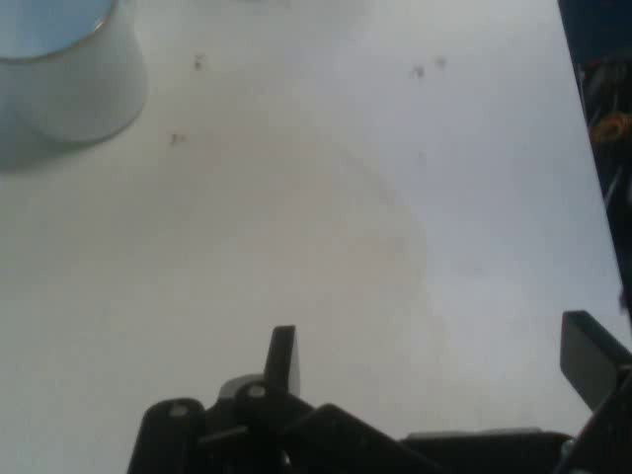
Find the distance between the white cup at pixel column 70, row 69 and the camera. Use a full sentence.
Looking through the camera, the white cup at pixel column 70, row 69 is about 37.1cm away.
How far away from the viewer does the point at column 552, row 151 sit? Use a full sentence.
The point at column 552, row 151 appears at a camera distance of 45.0cm.
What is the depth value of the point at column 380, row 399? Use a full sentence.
In camera coordinates, the point at column 380, row 399 has a depth of 37.7cm.
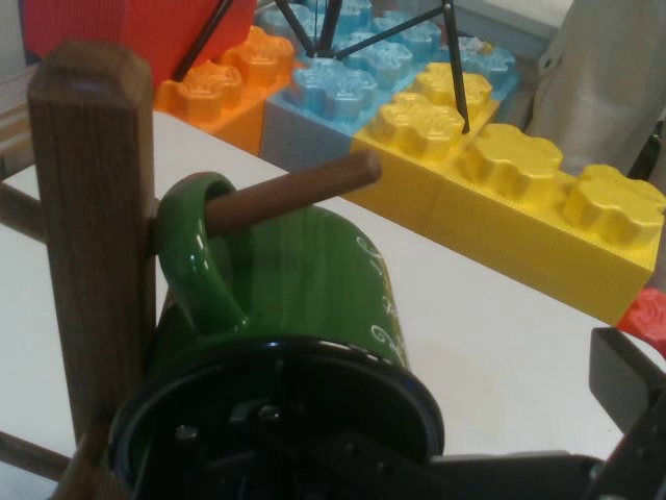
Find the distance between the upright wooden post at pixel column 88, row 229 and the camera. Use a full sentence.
Looking through the camera, the upright wooden post at pixel column 88, row 229 is about 14.6cm away.
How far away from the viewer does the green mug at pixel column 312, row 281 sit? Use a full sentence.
The green mug at pixel column 312, row 281 appears at a camera distance of 17.3cm.
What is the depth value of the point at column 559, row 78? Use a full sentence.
In camera coordinates, the point at column 559, row 78 has a depth of 100.5cm.
